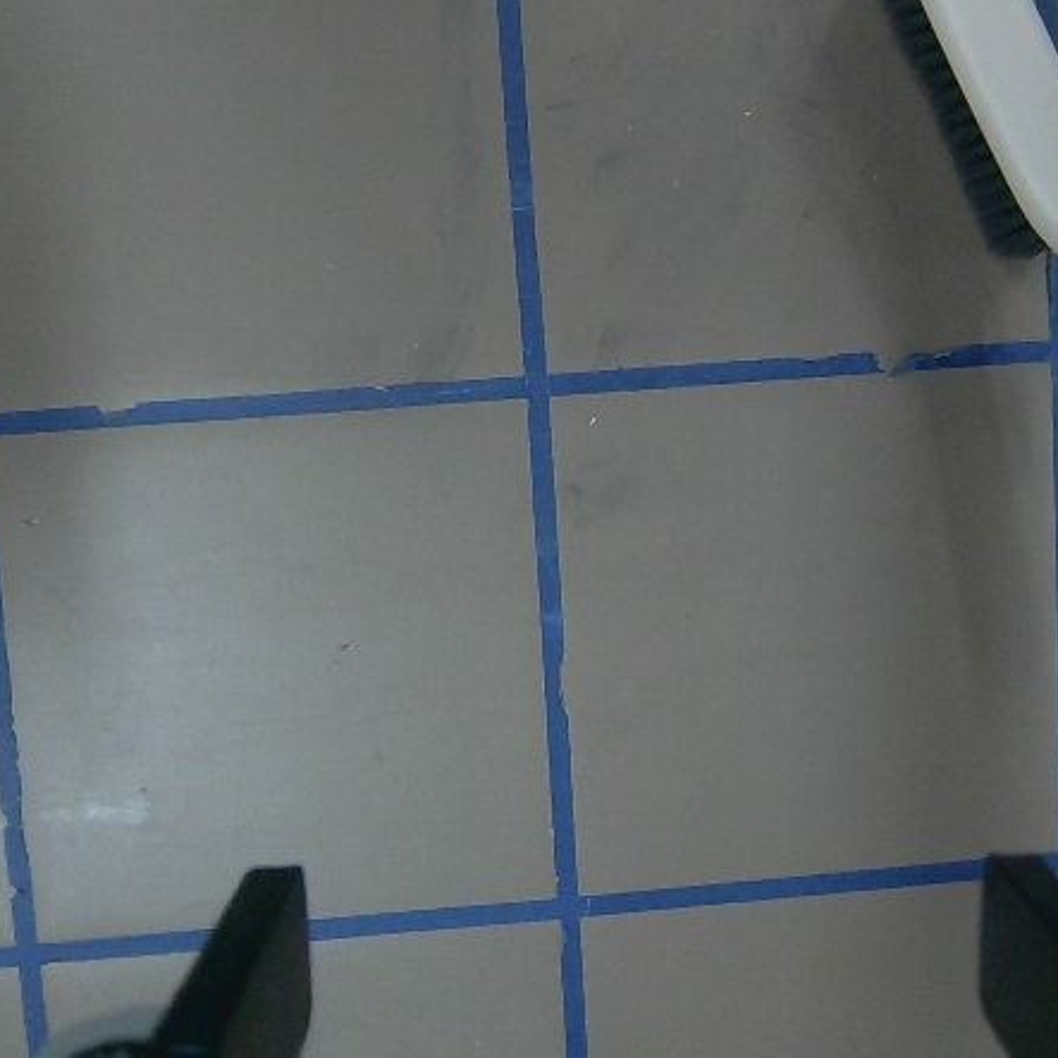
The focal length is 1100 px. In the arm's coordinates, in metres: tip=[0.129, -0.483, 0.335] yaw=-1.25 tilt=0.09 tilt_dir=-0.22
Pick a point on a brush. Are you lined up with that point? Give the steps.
Brush: pixel (1037, 180)
Going straight down, the gripper lands at: (552, 601)
Gap right in the picture ≈ 0.196 m
Gap up in the picture ≈ 0.173 m
Picture right, in the arm's axes = (cos(yaw), sin(yaw)) = (cos(-1.25), sin(-1.25)) = (0.315, -0.949)
Picture up, in the arm's axes = (-sin(yaw), cos(yaw)) = (0.949, 0.315)
Move = gap right × picture right + gap up × picture up = 0.196 × (0.315, -0.949) + 0.173 × (0.949, 0.315) = (0.226, -0.132) m
Goal = tip + move = (0.129, -0.483) + (0.226, -0.132) = (0.355, -0.615) m
Distance to move = √(0.226² + (-0.132)²) = 0.262 m
Lined up (within 0.02 m)? 0.262 ≥ 0.02, so no
